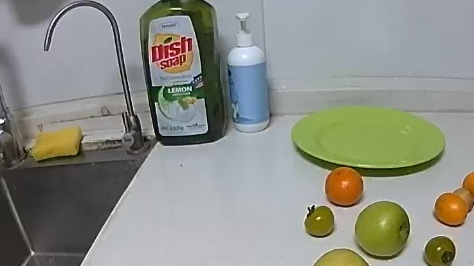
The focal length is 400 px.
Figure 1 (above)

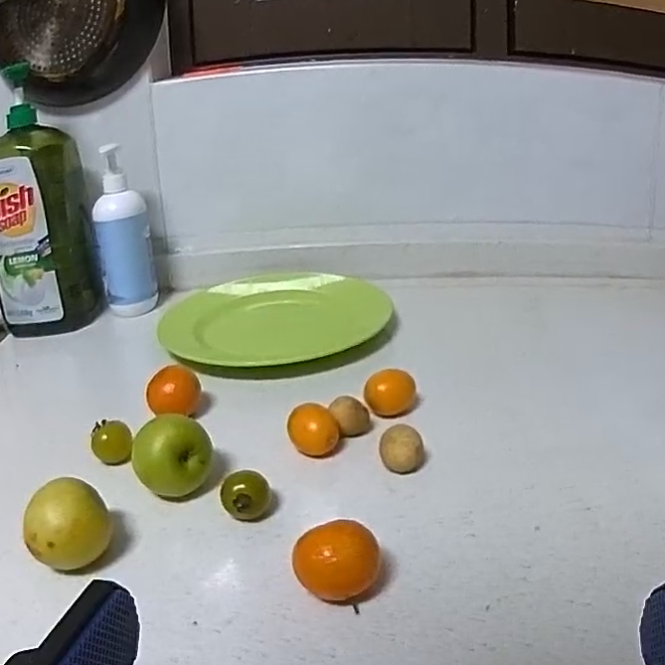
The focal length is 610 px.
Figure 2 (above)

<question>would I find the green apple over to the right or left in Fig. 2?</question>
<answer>left</answer>
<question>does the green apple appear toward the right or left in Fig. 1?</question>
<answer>right</answer>
